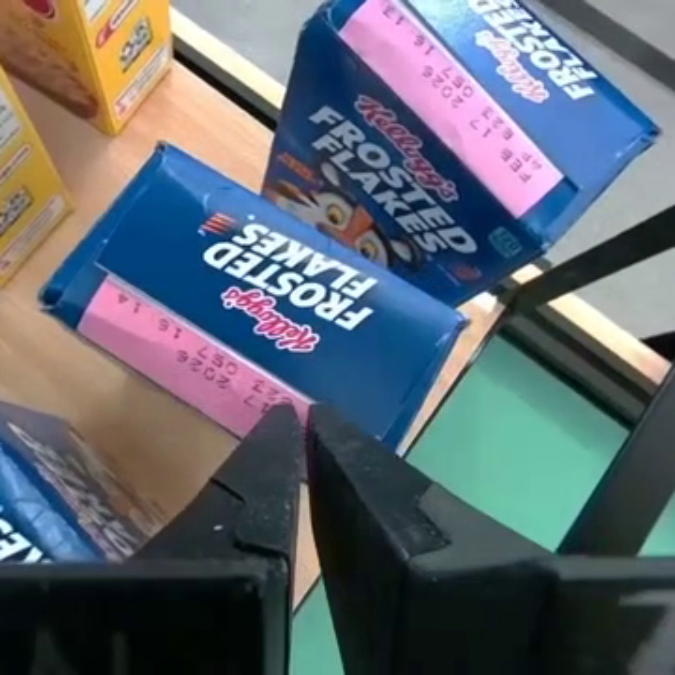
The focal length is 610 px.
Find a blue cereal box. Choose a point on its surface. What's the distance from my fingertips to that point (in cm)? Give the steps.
Where the fingertips would meet: at (315, 437), depth ≈ 10.9 cm
Blue cereal box: at (231, 302), depth ≈ 11.1 cm
Forward = object depth − fingertip depth = 11.1 − 10.9 = 0.2 cm
Right of the fingertips ≈ -1.5 cm
Down from the fingertips ≈ -2.4 cm
Straight-line distance = √(forward² + right² + down²) = √(0.2² + (-1.5)² + (-2.4)²) = 2.8 cm
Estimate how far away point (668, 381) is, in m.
0.10
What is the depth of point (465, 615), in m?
0.04
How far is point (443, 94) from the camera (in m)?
0.12
